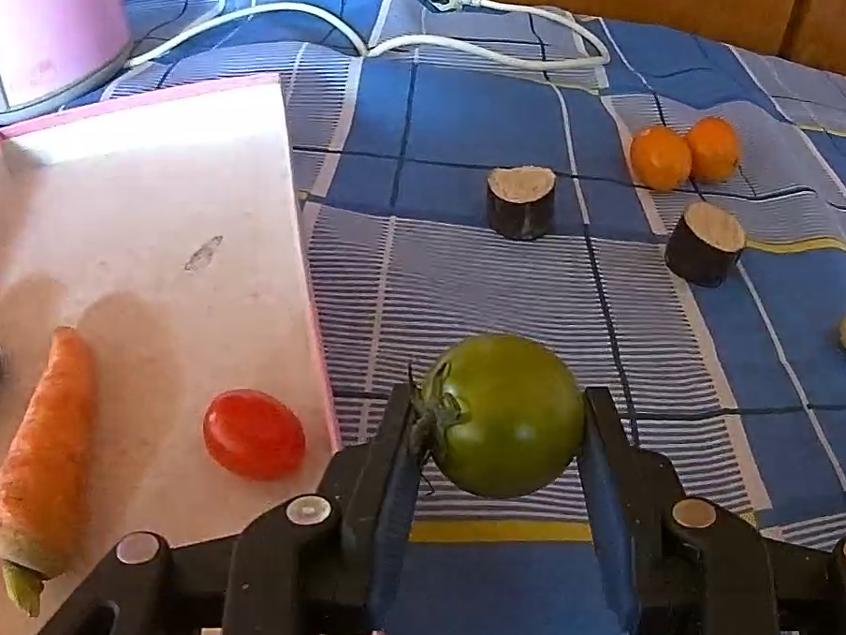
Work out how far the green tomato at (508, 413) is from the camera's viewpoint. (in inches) About 4 in from the camera.
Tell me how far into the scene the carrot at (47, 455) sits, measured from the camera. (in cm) About 12 cm from the camera.
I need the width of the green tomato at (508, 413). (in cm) Maybe 3 cm.
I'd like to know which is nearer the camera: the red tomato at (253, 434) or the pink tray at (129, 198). The red tomato is the nearer one.
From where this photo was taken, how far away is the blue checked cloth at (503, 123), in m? Its depth is about 0.34 m.
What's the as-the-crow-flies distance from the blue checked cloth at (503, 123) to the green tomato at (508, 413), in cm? Estimated: 26 cm.
